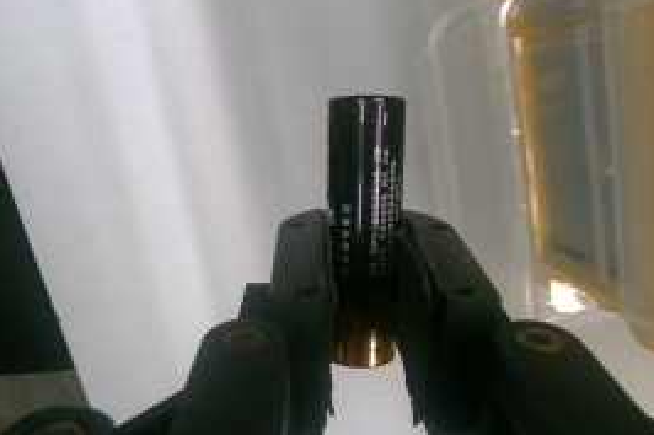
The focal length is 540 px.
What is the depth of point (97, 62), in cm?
28.2
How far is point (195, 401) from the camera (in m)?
0.061
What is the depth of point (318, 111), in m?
0.300
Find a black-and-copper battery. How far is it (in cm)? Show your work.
Position in the image: (365, 133)
Opposite edges: (360, 365), (367, 97)
Size in pixels = √((367 - 360)² + (365 - 97)²) = 268 px
Actual size ≈ 5.4 cm
Depth = focal length · actual size / size in pixels = 540 · 5.4 / 268 = 10.9 cm
